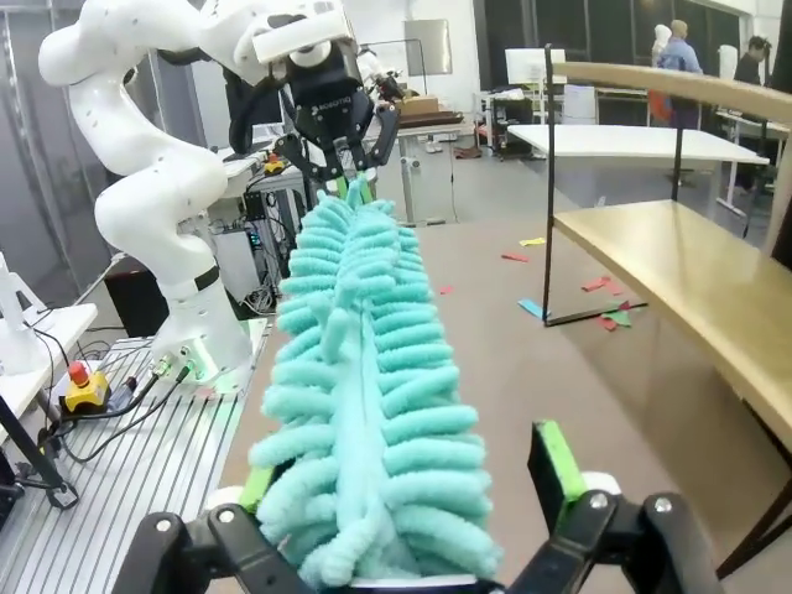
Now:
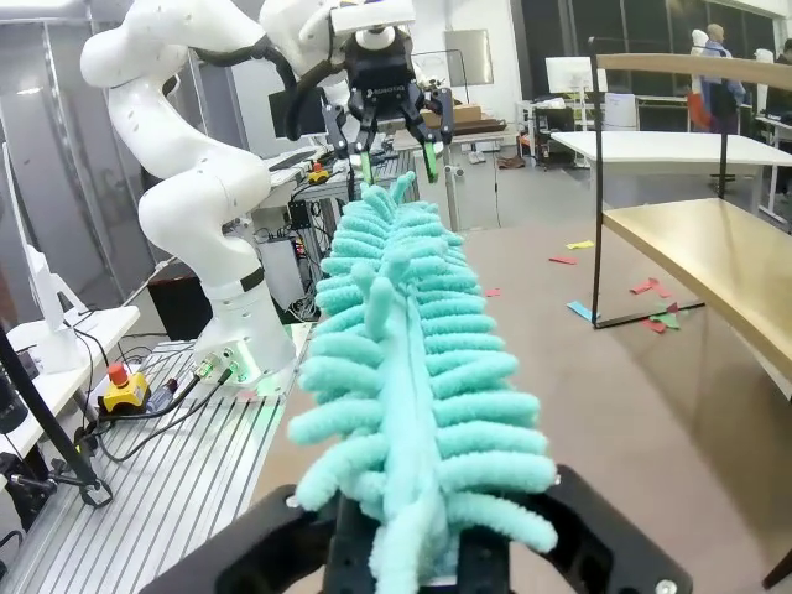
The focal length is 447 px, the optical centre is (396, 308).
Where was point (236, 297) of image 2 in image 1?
[192, 296]
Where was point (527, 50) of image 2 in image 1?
[487, 40]
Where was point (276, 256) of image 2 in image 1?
[231, 248]
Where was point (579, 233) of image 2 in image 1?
[532, 229]
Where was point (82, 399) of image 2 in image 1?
[44, 399]
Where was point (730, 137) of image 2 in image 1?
[688, 134]
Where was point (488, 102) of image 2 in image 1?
[446, 91]
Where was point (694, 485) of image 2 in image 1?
[643, 481]
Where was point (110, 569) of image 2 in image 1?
[81, 571]
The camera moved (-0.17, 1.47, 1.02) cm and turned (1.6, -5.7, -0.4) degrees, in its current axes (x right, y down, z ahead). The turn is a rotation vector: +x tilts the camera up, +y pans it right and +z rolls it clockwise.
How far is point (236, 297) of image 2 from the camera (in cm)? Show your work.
Same point in image 1: (192, 296)
Lens distortion: too large to triangulate
Estimated depth ≈ 73.8 cm
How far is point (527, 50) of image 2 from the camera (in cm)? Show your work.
Same point in image 1: (487, 40)
Lens distortion: too large to triangulate
Estimated depth ≈ 595.7 cm
